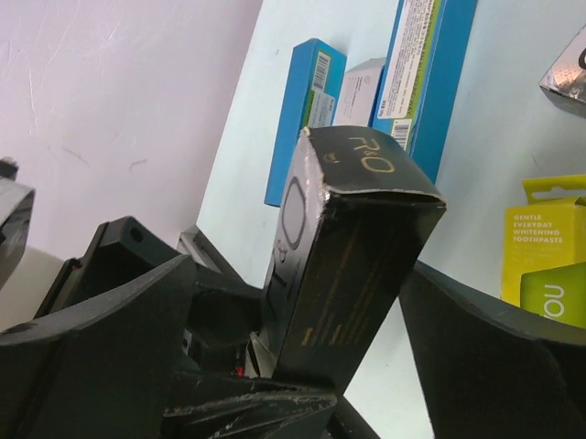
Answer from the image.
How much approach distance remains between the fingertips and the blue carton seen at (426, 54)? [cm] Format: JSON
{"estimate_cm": 19.3}
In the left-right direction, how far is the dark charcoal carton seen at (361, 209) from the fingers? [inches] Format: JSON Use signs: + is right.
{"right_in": 0.8}
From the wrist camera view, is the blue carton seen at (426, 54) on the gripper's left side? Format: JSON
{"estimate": false}
